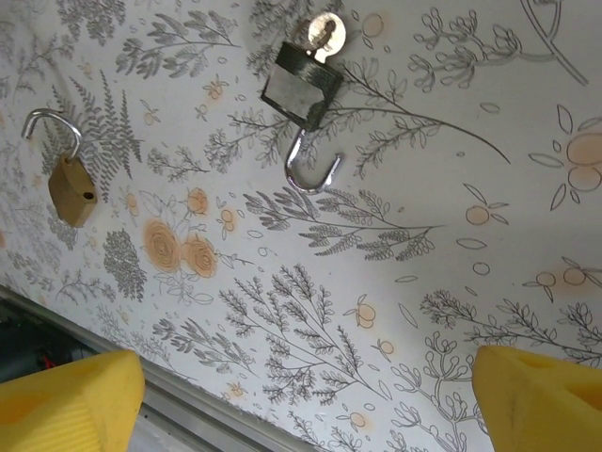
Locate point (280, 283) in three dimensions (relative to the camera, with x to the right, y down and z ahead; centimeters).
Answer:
(-1.3, 3.4, 21.5)

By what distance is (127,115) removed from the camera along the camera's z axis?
254 mm

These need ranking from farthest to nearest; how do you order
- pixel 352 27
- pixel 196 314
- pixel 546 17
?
1. pixel 196 314
2. pixel 352 27
3. pixel 546 17

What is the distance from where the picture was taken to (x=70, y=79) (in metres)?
0.282

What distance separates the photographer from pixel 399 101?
0.507 feet

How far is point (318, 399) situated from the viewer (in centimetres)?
22.2

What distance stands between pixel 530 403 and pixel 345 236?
0.119 metres

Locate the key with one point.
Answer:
(327, 32)

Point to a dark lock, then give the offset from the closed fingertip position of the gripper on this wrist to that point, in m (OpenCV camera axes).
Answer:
[301,85], offset (-0.002, -0.098, 0.070)

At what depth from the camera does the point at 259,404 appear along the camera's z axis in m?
0.253

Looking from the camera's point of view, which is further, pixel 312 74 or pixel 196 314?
pixel 196 314

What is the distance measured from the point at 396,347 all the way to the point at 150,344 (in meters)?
0.223

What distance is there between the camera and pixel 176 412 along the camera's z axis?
318mm

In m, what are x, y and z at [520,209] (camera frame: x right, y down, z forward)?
(0.083, -0.006, 0.140)

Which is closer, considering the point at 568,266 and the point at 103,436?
the point at 103,436

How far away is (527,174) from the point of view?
0.446ft

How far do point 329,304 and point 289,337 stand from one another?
41mm

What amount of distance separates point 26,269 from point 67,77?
258 mm

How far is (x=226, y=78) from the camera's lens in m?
0.200
